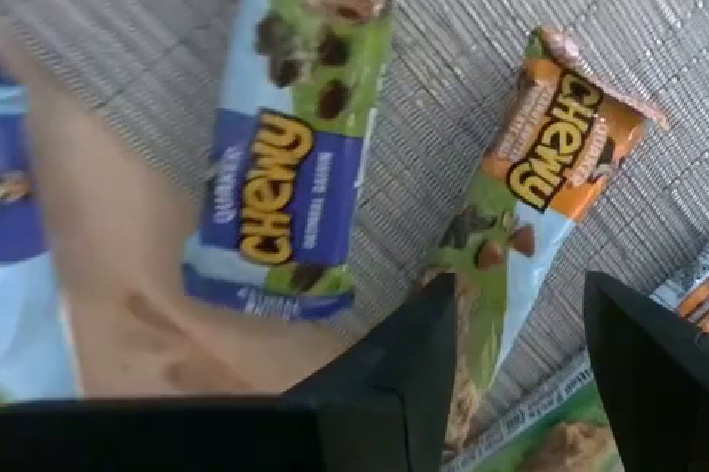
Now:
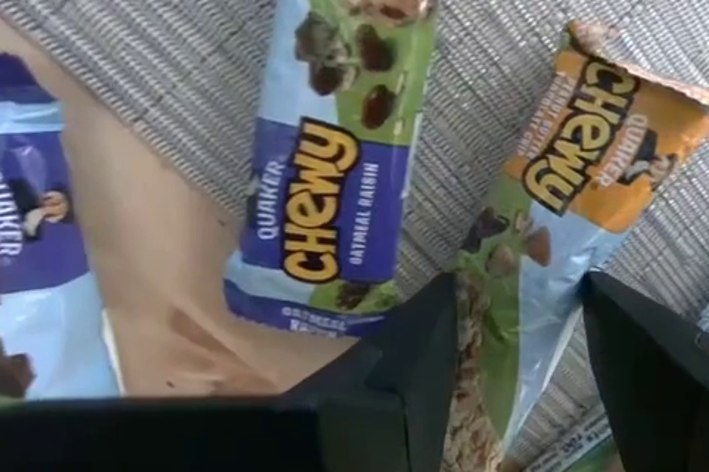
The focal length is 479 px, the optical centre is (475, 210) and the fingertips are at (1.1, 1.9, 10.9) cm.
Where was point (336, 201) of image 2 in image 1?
[291, 188]
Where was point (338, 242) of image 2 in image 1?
[292, 226]
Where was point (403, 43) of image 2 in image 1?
[357, 41]
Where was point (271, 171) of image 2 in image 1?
[230, 158]
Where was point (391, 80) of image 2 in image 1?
[345, 74]
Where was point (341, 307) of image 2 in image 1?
[295, 290]
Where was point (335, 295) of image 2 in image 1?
[289, 278]
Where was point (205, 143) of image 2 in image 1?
[168, 130]
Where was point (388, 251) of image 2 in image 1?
[341, 236]
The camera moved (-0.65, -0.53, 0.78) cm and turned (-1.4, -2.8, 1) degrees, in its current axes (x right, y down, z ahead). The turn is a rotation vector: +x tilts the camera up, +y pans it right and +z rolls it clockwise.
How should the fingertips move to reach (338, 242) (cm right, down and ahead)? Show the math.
In image 1: (292, 226)
Lens distortion: small
Without the rotation = (292, 226) rotated by (1.4, 2.8, -1) degrees = (319, 217)
Shift in y = 217 − 242 = -25 px
Pixels from centre = 217 − 210 = 7 px
Depth = (focal length × move down − pixels from centre × move ahead) / shift = (479 × (-0.53) − 7 × 0.78) / (-25) = (-253.87 − 5.46) / (-25) = -259.33 / (-25) = 10.4 cm
Right of the camera = (x − centre x) × depth / focal length = (338 − 475) × 10.4 / 479 = -3.0 cm
Down from the camera = (y − centre y) × depth / focal length = (242 − 210) × 10.4 / 479 = 0.7 cm
From the fingertips = (right, down, depth) − fingertips = (-3.0, 0.7, 10.4) − (1.1, 1.9, 10.9) = (-4.1, -1.2, -0.5) cm
If I closed now, would that point be between the fingertips? maybe
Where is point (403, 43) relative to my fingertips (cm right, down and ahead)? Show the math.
In image 1: (357, 41)
Lens distortion: small
Without the rotation = (357, 41) rotated by (1.4, 2.8, -1) degrees = (378, 32)
Shift in x = 378 − 403 = -25 px
Pixels from centre = 378 − 475 = -97 px
Depth = (focal length × move right − pixels from centre × move ahead) / shift = (479 × (-0.65) − (-97) × 0.78) / (-25) = (-311.35 − (-75.66)) / (-25) = -235.69 / (-25) = 9.4 cm
Right of the camera = (x − centre x) × depth / focal length = (403 − 475) × 9.4 / 479 = -1.4 cm
Down from the camera = (y − centre y) × depth / focal length = (43 − 210) × 9.4 / 479 = -3.3 cm
From the fingertips = (right, down, depth) − fingertips = (-1.4, -3.3, 9.4) − (1.1, 1.9, 10.9) = (-2.5, -5.2, -1.5) cm
If I closed now, would that point be between the fingertips? no
